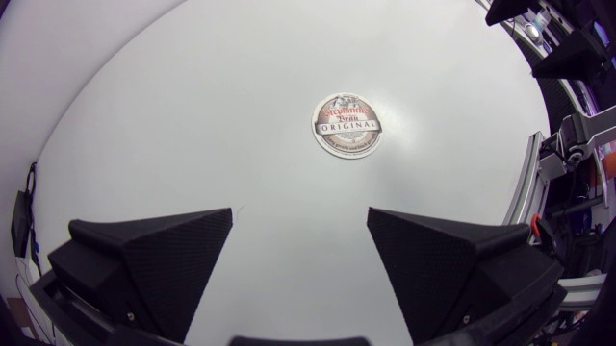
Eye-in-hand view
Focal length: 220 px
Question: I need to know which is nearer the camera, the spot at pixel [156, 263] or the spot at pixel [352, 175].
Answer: The spot at pixel [156, 263].

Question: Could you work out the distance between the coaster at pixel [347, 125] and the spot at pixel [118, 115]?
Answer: 42.2 cm.

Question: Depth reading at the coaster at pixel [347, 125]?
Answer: 29.2 cm.

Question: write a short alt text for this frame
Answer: Wrist camera view of a printed coaster lying on a white surface, with two black gripper fingers in the foreground.

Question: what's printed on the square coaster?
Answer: The coaster is actually round, and the word ORIGINAL is readable on it.

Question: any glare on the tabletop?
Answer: Yes, a soft bright patch beside the coaster

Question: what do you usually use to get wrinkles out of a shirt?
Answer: An iron or a steamer

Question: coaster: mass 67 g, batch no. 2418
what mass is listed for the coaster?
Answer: 67 g

